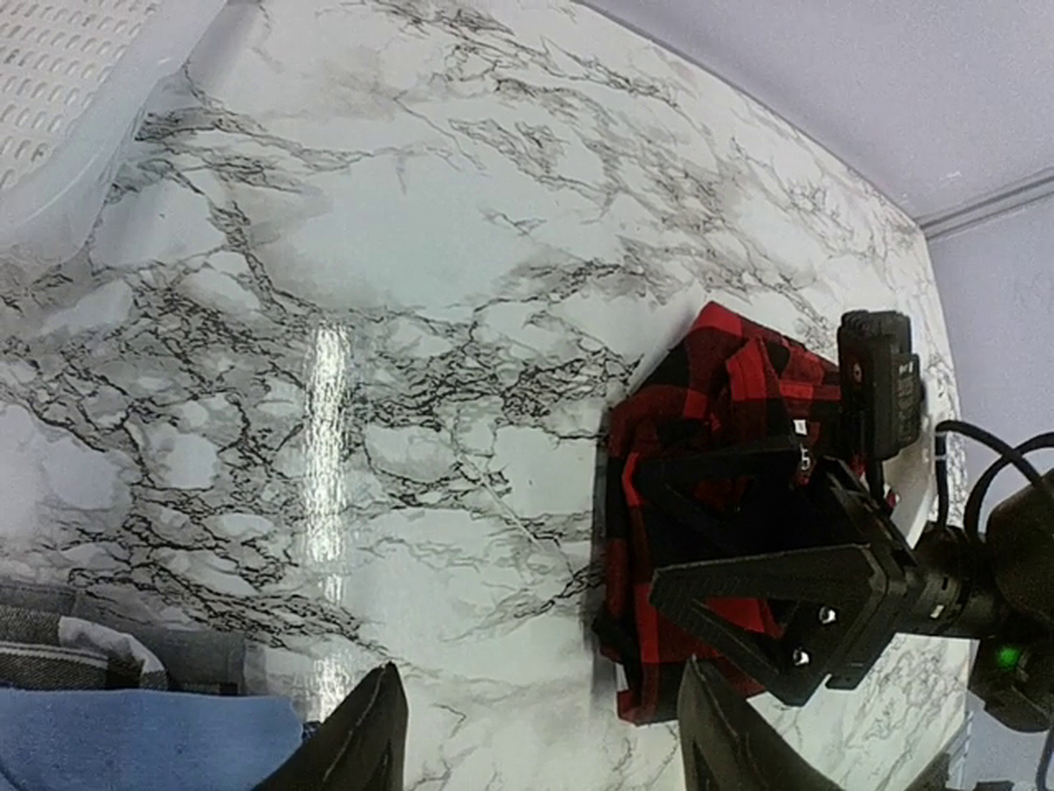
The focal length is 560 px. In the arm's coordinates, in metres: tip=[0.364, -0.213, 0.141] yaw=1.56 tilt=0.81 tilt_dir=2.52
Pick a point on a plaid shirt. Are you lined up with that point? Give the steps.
Plaid shirt: pixel (736, 383)
Going straight down, the gripper lands at: (369, 601)
Error right in the image: about 0.168 m
Error up in the image: about 0.098 m
Image right, in the arm's axes = (cos(yaw), sin(yaw)) = (cos(1.56), sin(1.56)) = (0.011, 1.000)
Image up, in the arm's axes = (-sin(yaw), cos(yaw)) = (-1.000, 0.011)
Move = error right * image right + error up * image up = 0.168 * (0.011, 1.000) + 0.098 * (-1.000, 0.011) = (-0.096, 0.169) m
Target = tip + move = (0.364, -0.213) + (-0.096, 0.169) = (0.268, -0.044) m
Length of the move = sqrt((-0.096)^2 + 0.169^2) = 0.194 m
Lined up (within 0.02 m)? 0.194 >= 0.02, so no
